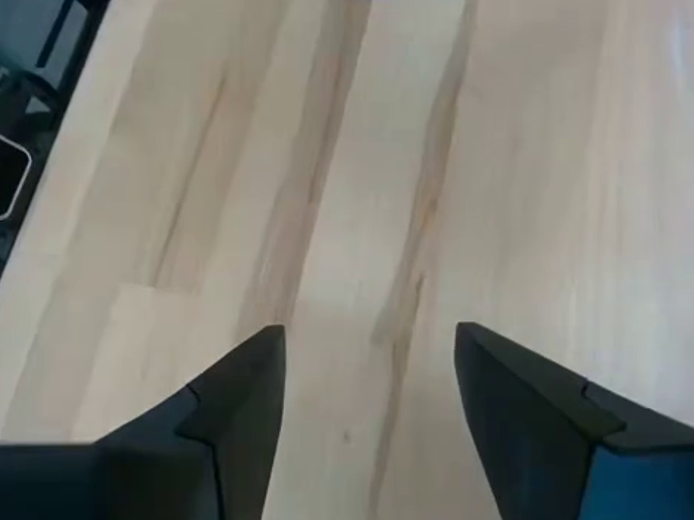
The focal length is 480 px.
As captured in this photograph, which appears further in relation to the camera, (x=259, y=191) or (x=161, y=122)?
(x=161, y=122)

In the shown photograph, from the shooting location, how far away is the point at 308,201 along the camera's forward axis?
0.644ft

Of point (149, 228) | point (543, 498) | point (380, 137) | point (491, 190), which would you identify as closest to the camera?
point (543, 498)

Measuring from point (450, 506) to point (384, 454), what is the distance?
25 millimetres

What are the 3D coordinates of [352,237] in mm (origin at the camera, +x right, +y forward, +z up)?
(2, 184, 9)

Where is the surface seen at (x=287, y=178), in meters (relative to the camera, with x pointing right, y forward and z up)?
(-0.026, 0.204, 0.035)

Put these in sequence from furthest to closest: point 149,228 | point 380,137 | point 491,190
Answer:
point 149,228
point 380,137
point 491,190

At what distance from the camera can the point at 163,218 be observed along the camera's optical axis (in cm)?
22.2

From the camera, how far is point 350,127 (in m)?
0.200

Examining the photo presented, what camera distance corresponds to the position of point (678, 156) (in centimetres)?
15.4

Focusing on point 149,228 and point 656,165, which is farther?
point 149,228

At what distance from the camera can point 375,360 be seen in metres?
0.167

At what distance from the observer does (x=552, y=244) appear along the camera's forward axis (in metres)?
0.159

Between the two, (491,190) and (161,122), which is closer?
(491,190)

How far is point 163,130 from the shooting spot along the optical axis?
0.240m

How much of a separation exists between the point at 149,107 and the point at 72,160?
5.6cm

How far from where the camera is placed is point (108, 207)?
238 millimetres

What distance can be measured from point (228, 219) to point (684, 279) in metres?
0.166

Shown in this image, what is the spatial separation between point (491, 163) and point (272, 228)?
89mm

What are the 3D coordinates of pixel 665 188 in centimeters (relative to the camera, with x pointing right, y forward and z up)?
(9.9, 15.2, 2.2)

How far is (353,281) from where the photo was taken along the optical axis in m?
0.179

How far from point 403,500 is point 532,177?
0.379 feet
